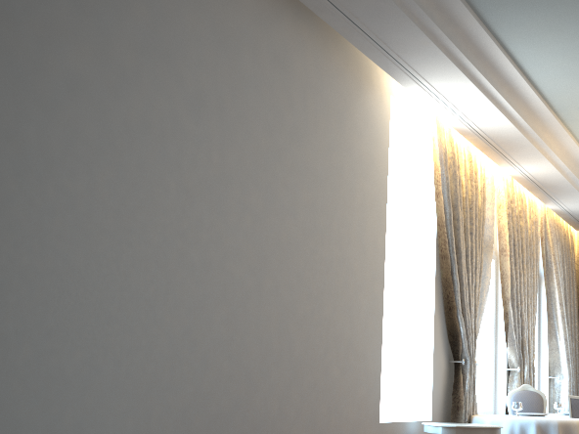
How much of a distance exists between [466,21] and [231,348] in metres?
3.53

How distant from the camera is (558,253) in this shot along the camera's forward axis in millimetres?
13897

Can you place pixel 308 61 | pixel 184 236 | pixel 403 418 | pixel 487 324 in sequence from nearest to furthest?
pixel 184 236
pixel 308 61
pixel 403 418
pixel 487 324

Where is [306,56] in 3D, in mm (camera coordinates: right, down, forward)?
(149, -1352, 7376)

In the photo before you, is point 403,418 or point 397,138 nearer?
point 403,418

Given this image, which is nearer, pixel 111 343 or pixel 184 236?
pixel 111 343

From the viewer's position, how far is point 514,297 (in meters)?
11.8

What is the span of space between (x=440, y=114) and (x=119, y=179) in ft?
16.2

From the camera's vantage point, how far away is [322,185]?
24.6 feet

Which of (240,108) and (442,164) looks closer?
(240,108)

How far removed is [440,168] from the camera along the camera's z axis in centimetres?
988

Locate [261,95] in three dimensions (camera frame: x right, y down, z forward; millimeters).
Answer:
(-208, -930, 6730)

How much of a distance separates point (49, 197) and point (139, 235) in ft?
2.43

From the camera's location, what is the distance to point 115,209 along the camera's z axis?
5.26 m

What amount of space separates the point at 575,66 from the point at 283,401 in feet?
14.6

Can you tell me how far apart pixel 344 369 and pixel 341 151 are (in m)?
1.97

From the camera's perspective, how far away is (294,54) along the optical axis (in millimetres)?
7205

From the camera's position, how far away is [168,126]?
574 centimetres

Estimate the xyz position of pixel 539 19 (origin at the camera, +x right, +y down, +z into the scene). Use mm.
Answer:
(2174, -1726, 7457)

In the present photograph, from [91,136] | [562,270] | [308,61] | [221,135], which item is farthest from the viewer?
[562,270]

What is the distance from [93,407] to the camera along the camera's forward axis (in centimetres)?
500

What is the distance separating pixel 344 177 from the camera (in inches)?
310

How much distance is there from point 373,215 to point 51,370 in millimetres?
4230
